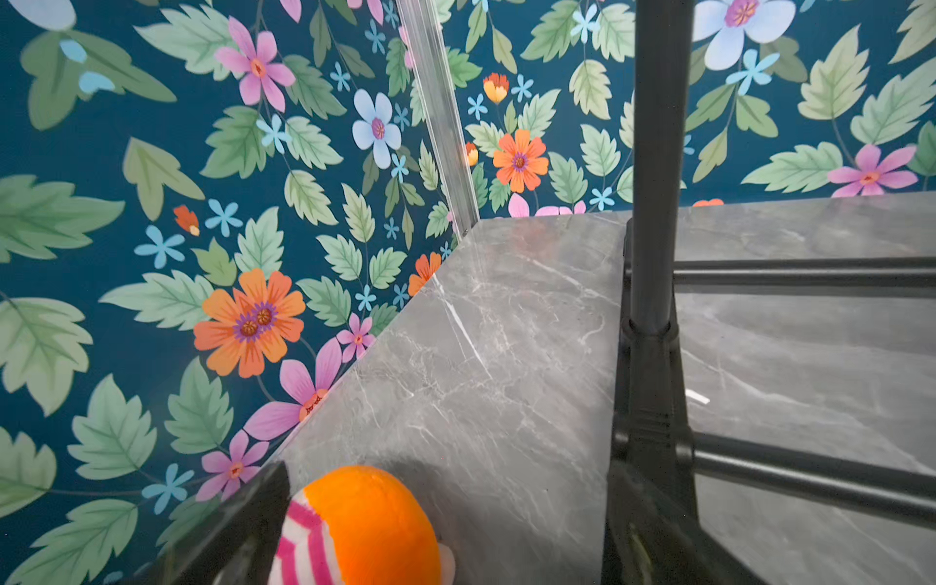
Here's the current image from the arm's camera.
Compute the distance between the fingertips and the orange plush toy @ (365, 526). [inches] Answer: 3.1
